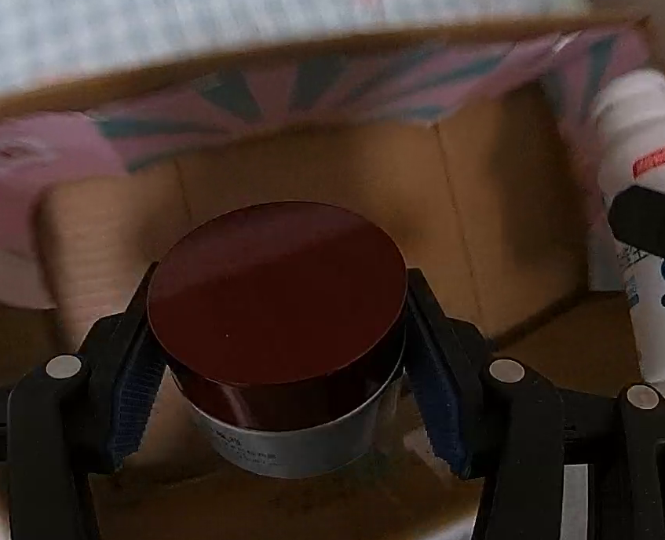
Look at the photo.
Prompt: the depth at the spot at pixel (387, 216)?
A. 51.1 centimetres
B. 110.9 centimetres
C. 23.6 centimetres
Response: C.

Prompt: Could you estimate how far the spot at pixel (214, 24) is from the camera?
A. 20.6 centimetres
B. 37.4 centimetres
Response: A.

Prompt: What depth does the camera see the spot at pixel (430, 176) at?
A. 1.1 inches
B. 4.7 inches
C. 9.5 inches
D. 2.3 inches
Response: C.

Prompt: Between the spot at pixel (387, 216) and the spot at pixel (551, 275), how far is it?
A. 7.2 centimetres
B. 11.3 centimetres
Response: B.

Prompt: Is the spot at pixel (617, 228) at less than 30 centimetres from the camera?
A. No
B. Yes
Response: B.

